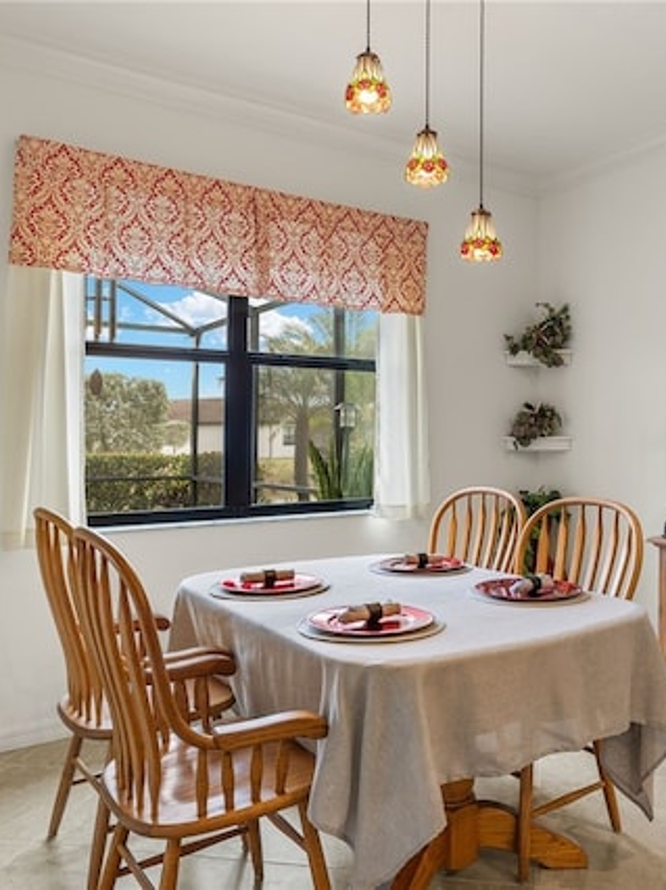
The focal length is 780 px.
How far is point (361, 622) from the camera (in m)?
1.837
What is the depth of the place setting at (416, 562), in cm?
257.4
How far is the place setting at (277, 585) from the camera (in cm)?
226.2
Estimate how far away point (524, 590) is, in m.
2.170
